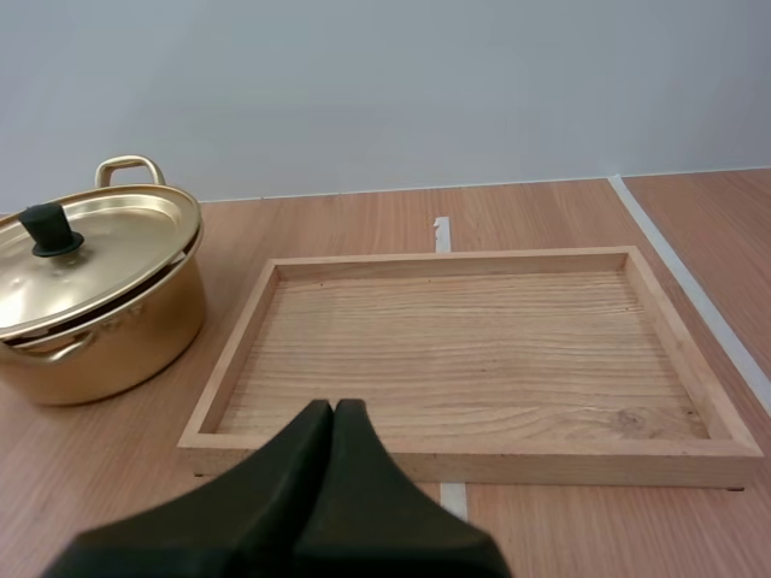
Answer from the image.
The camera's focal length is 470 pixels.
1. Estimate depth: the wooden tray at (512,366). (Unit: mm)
From where the picture was taken, the wooden tray at (512,366) is about 263 millimetres away.
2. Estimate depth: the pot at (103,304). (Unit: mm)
From where the picture was taken, the pot at (103,304) is about 234 millimetres away.
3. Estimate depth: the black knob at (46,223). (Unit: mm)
From where the picture was taken, the black knob at (46,223) is about 267 millimetres away.
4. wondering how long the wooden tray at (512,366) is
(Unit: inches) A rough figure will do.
In the real world, the longest dimension of the wooden tray at (512,366) is about 10 inches.
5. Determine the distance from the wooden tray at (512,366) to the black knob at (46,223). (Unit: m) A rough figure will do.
Between the wooden tray at (512,366) and the black knob at (46,223), the distance is 0.28 metres.
